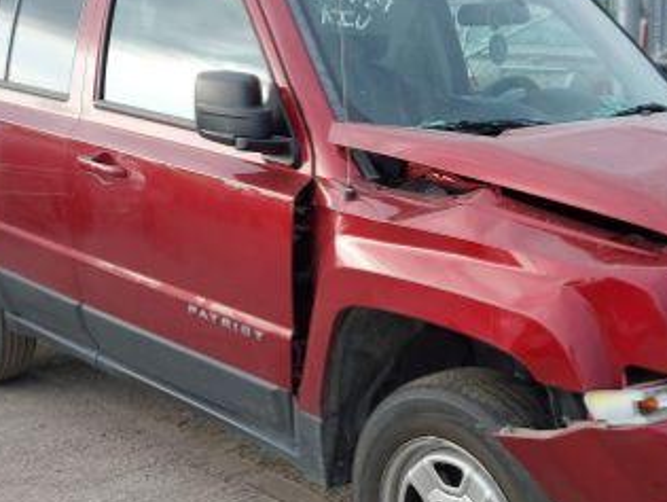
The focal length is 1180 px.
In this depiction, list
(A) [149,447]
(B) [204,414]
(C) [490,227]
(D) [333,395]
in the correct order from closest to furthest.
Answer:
(C) [490,227] → (D) [333,395] → (B) [204,414] → (A) [149,447]

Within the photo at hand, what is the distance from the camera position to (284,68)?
11.6 feet

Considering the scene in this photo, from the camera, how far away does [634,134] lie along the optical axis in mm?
3018

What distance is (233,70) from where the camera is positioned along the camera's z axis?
11.6ft

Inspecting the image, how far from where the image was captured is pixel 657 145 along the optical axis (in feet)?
9.48

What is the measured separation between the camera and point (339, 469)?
3.48 metres

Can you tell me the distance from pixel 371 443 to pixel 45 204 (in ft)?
6.46

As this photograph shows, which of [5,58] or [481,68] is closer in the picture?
[481,68]

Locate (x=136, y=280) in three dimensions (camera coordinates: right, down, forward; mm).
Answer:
(-670, 104, 4121)

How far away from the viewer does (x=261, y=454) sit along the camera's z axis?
463 centimetres

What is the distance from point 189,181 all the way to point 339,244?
74 cm

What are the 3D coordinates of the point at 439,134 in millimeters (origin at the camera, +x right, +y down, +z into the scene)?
(284, -311, 3158)

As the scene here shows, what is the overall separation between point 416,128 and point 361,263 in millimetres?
521

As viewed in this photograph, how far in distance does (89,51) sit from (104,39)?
0.29 feet

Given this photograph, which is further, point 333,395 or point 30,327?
point 30,327

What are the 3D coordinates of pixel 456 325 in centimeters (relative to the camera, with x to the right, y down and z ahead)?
(30, 18, 285)

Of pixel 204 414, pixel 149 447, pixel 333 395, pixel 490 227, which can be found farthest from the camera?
pixel 149 447

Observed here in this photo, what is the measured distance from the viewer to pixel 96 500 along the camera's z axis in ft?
14.0

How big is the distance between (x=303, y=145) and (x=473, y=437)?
104 cm

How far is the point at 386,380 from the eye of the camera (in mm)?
3429

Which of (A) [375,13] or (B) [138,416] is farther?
(B) [138,416]

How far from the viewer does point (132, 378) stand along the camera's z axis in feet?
14.3

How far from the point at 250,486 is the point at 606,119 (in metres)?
1.85
